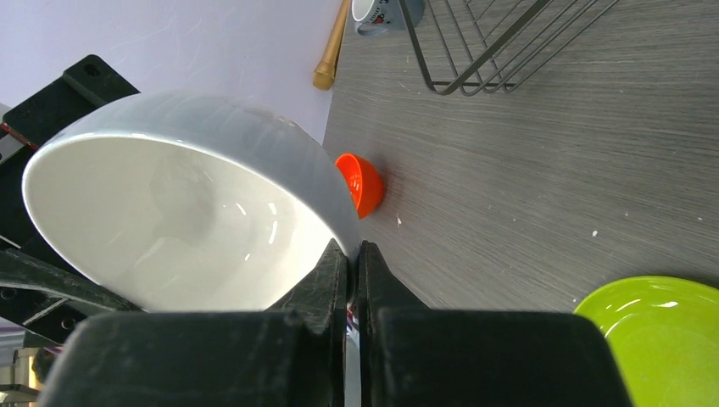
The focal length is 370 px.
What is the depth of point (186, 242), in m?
0.178
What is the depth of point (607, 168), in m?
0.307
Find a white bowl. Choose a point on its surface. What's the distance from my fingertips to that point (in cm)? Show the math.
Where the fingertips would meet: pixel (354, 246), depth ≈ 14.9 cm
White bowl: pixel (169, 212), depth ≈ 17.0 cm
Forward = object depth − fingertip depth = 17.0 − 14.9 = 2.1 cm
Right of the fingertips ≈ -8.6 cm
Down from the fingertips ≈ -1.3 cm
Total distance = √(forward² + right² + down²) = √(2.1² + (-8.6)² + (-1.3)²) = 8.9 cm
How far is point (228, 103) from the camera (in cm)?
10.9
